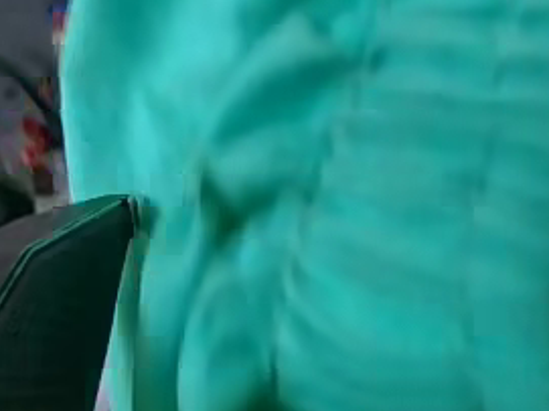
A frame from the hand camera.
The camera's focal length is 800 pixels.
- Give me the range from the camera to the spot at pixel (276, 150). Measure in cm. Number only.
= 8.6
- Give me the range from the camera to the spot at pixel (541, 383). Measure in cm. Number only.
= 6.4
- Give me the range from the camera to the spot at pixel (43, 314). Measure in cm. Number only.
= 7.9
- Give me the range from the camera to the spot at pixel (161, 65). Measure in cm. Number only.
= 11.0
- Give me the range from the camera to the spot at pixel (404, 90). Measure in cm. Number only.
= 7.4
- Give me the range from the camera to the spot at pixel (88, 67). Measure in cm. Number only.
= 11.4
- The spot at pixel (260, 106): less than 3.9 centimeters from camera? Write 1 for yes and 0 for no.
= 0
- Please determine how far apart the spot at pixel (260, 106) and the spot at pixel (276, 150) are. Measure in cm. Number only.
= 0.6
